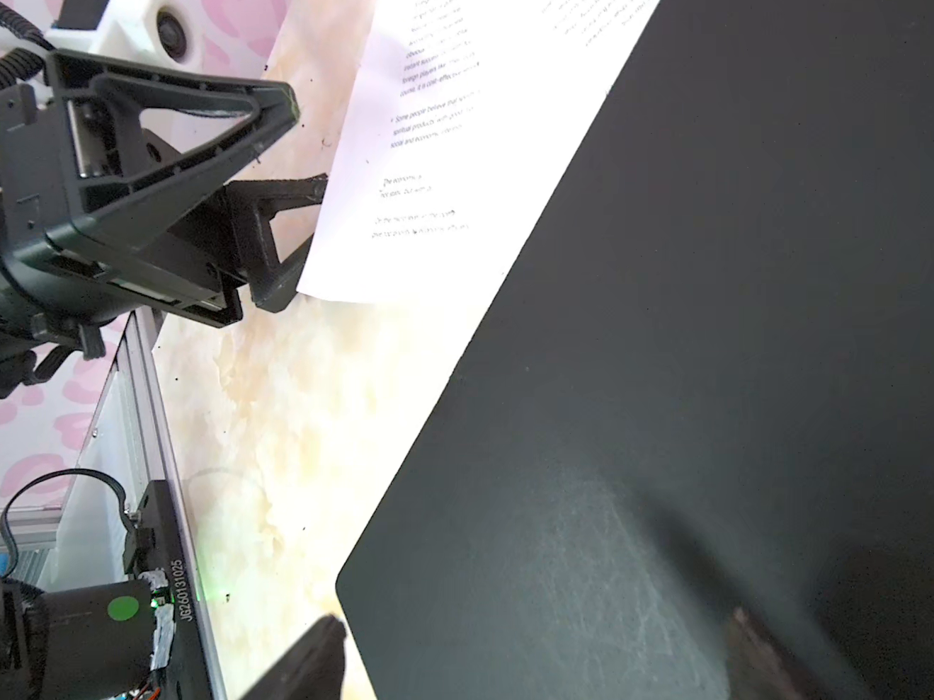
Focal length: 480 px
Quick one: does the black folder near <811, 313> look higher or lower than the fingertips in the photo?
higher
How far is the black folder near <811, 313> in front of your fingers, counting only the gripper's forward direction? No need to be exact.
5 centimetres
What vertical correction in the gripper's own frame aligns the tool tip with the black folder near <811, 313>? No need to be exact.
5 centimetres up
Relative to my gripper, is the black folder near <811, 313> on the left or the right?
right
